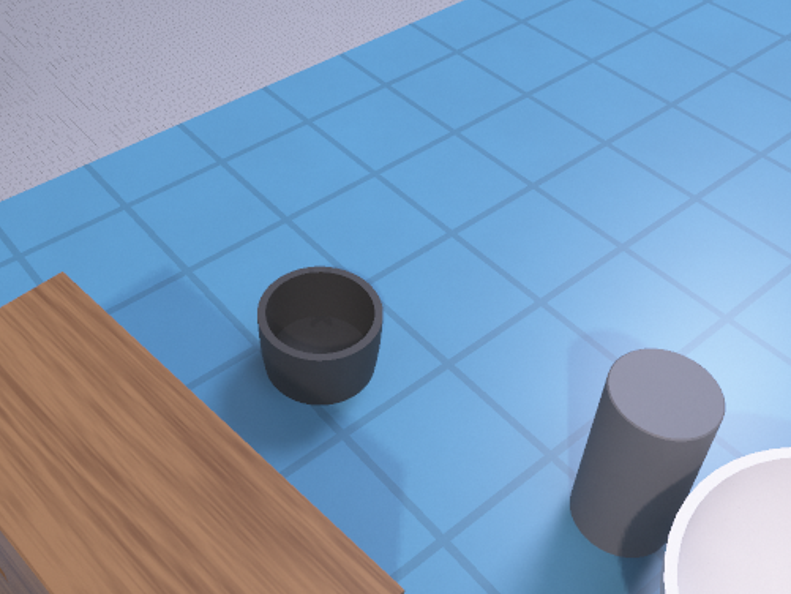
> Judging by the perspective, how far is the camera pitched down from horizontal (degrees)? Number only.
47
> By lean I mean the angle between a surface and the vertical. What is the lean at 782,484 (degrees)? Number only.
13
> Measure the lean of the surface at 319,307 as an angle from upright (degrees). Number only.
5
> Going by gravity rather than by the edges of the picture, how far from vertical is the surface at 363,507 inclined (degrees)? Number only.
90
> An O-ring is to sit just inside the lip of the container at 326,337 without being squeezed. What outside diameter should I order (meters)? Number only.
0.037
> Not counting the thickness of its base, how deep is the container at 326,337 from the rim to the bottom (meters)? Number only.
0.022
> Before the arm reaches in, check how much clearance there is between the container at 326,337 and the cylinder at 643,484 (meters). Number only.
0.074
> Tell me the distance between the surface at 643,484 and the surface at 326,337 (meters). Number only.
0.123
